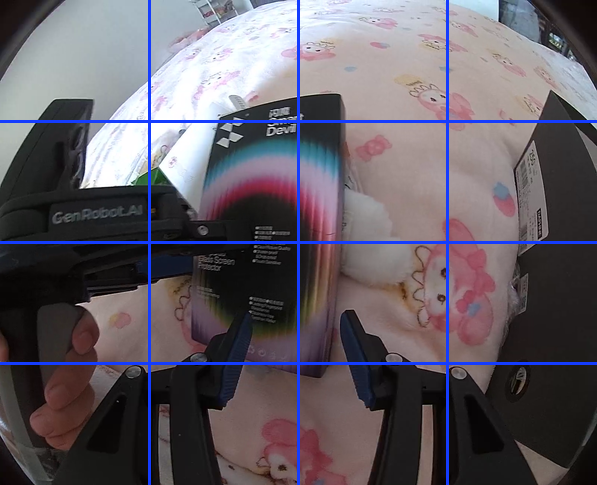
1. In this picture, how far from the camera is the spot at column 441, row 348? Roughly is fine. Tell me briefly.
12 cm.
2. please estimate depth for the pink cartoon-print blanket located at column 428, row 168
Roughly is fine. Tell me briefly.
That's 15 cm.
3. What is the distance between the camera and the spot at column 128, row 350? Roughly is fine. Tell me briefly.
The camera is 16 cm from the spot at column 128, row 350.
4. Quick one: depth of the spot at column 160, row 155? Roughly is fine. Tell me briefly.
About 26 cm from the camera.
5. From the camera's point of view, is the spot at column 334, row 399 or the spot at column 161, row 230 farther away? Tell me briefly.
The spot at column 334, row 399, it's more distant.
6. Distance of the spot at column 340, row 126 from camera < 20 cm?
yes
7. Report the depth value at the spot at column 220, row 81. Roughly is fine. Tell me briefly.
Its depth is about 27 cm.
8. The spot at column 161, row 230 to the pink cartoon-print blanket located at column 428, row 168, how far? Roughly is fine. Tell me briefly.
My estimate is 18 cm.
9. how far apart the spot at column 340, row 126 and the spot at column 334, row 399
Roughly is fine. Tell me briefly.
Just about 17 cm.
